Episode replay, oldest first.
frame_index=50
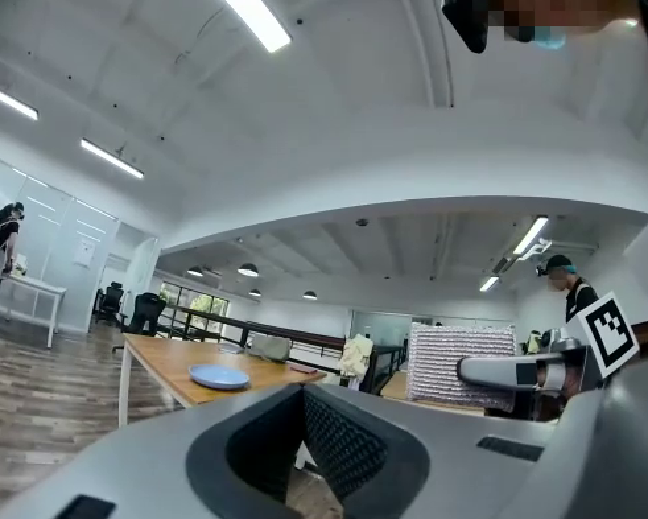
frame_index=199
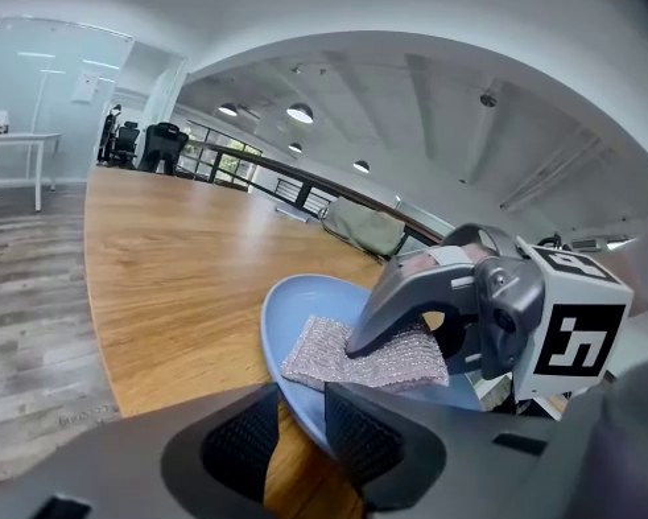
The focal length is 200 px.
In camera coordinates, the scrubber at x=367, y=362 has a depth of fourteen centimetres.
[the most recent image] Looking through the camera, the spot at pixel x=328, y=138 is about five hundred eighty-four centimetres away.
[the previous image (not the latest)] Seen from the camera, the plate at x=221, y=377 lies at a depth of sixty-eight centimetres.
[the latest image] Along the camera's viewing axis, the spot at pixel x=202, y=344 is thirteen centimetres out.
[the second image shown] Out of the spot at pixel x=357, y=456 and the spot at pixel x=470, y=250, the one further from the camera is the spot at pixel x=470, y=250.
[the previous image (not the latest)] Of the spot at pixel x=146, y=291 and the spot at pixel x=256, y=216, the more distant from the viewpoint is the spot at pixel x=146, y=291.
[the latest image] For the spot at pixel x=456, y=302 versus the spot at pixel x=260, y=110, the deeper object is the spot at pixel x=260, y=110.
